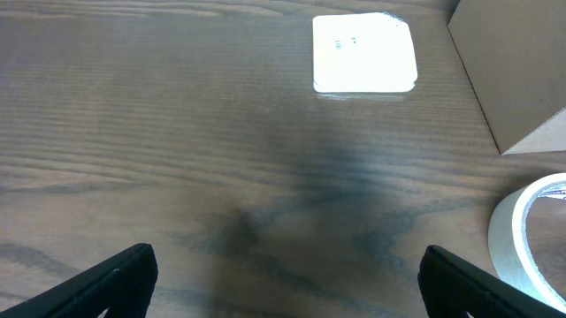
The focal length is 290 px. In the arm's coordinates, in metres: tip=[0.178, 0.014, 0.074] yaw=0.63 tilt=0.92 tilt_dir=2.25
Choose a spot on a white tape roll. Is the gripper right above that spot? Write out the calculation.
White tape roll: at (519, 274)
Going straight down, the gripper lands at: (291, 279)
Offset right in the image ≈ 0.121 m
Offset up in the image ≈ 0.001 m
Image right, in the arm's axes = (cos(yaw), sin(yaw)) = (cos(0.63), sin(0.63)) = (0.808, 0.589)
Image up, in the arm's axes = (-sin(yaw), cos(yaw)) = (-0.589, 0.808)
Move = offset right × image right + offset up × image up = 0.121 × (0.808, 0.589) + 0.001 × (-0.589, 0.808) = (0.097, 0.072) m
Goal = tip + move = (0.178, 0.014) + (0.097, 0.072) = (0.275, 0.086) m
Length of the move = √(0.097² + 0.072²) = 0.121 m
Lined up (within 0.02 m)? 0.121 ≥ 0.02, so no
